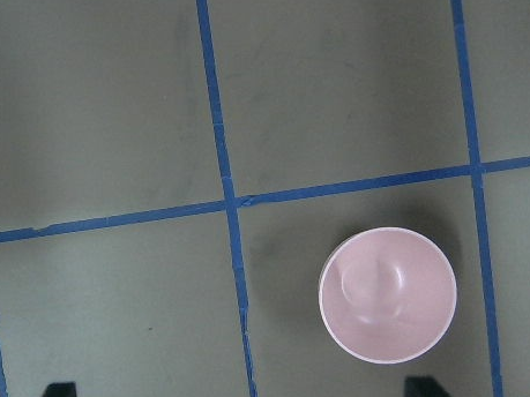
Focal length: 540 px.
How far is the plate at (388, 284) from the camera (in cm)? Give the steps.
True size: about 11.8 cm
Opposite edges: (319, 295), (455, 295)
Size in pixels = 455 - 319 = 136 px
Depth = focal length * true size / size in pixels = 540 * 11.8 / 136 = 46.9 cm
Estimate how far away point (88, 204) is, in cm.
50.8
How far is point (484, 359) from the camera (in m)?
0.522
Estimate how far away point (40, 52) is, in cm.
49.7
